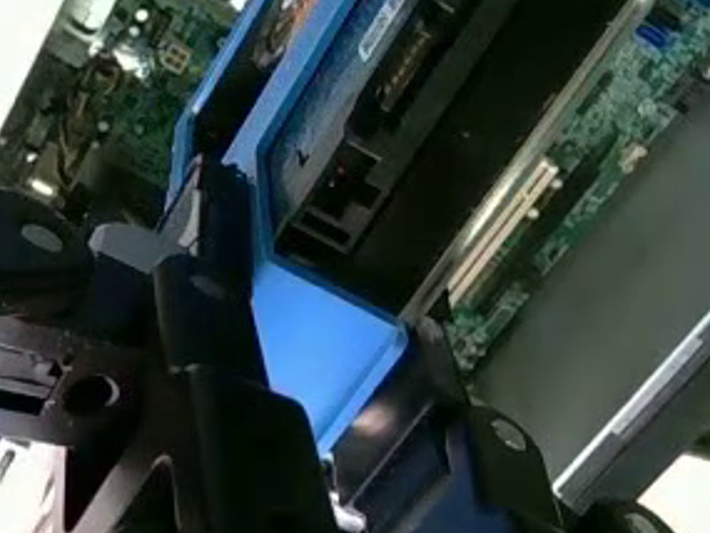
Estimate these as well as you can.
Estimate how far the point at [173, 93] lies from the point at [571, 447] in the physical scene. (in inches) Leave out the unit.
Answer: 9.1
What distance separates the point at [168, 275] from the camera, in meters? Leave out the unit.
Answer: 0.115
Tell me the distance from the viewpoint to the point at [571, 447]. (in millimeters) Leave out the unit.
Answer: 377
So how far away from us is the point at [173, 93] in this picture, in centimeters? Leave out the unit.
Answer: 44.8
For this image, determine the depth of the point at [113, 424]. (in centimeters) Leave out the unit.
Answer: 10.7
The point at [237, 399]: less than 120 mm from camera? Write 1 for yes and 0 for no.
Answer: 1
